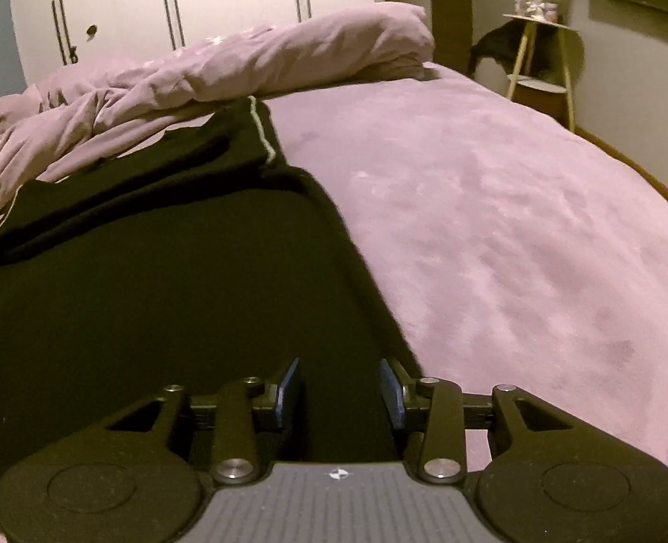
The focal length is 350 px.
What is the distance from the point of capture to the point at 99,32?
1.44 meters

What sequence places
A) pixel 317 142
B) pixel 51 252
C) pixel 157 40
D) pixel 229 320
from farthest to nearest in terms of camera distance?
1. pixel 157 40
2. pixel 317 142
3. pixel 51 252
4. pixel 229 320

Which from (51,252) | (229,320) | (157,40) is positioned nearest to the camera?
(229,320)

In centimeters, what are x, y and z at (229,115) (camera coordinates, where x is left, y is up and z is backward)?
(14.3, 21.3, -43.3)

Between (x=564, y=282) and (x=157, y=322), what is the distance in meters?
0.27

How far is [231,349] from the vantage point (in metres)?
0.18

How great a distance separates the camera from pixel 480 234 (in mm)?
245

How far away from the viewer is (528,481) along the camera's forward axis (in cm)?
4.6

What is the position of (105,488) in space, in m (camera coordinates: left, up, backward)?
(0.040, -0.037, -0.043)

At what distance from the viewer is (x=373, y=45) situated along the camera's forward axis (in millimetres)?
612

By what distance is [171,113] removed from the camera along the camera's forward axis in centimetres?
63.9

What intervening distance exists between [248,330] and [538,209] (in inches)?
9.63

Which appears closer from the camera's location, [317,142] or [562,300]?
[562,300]

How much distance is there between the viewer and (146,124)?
2.041 feet

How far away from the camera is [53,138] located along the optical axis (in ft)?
1.79

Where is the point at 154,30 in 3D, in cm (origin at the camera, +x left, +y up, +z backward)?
(109.3, 147.0, -156.4)

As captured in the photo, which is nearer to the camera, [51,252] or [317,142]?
[51,252]

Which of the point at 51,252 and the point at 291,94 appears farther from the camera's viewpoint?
the point at 291,94

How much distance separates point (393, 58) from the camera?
2.097ft

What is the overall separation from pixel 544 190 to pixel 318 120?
32.7cm

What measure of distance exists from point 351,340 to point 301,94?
60.5cm

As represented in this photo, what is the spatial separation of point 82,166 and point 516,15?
211.2 cm

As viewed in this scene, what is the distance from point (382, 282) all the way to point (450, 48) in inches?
121.75
